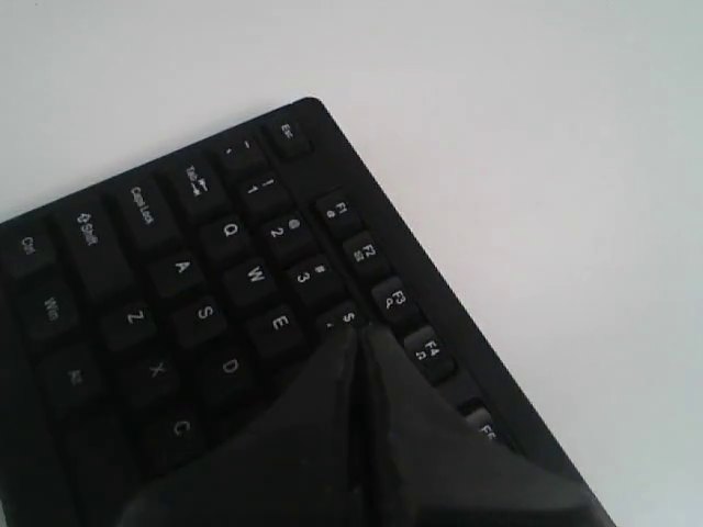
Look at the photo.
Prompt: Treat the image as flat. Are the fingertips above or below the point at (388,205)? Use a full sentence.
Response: In the image, the fingertips are below the point at (388,205).

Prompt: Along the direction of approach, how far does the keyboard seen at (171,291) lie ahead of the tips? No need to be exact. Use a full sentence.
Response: Along where the gripper points, the separation between its tips and the keyboard is 6cm.

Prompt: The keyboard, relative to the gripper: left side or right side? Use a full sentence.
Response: In the photo, the keyboard is found to the left of the gripper.

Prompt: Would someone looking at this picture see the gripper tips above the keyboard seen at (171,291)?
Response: No.

